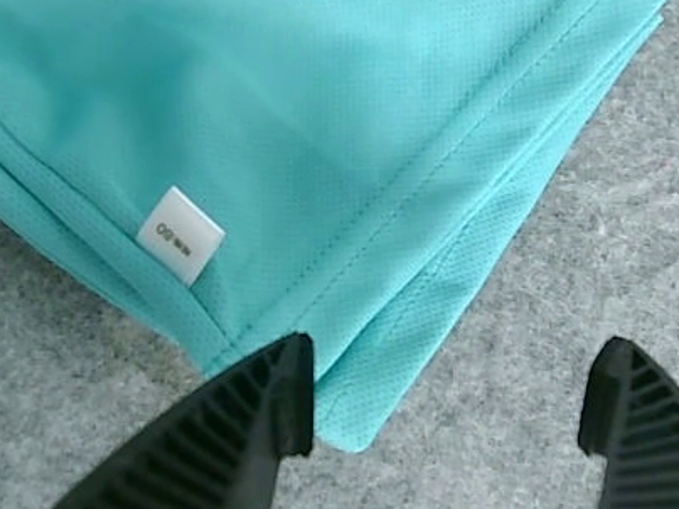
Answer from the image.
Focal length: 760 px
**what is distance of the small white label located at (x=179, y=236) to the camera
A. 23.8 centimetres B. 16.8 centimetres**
B

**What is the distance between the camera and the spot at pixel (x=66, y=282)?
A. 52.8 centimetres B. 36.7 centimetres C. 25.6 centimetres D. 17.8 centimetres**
D

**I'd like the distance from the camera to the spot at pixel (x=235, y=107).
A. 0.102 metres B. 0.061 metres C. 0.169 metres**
C

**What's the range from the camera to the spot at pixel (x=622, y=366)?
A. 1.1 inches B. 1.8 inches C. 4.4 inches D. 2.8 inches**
C

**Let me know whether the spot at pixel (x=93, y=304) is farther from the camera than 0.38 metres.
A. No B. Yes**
A

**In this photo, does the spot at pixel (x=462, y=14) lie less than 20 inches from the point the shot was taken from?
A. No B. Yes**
B

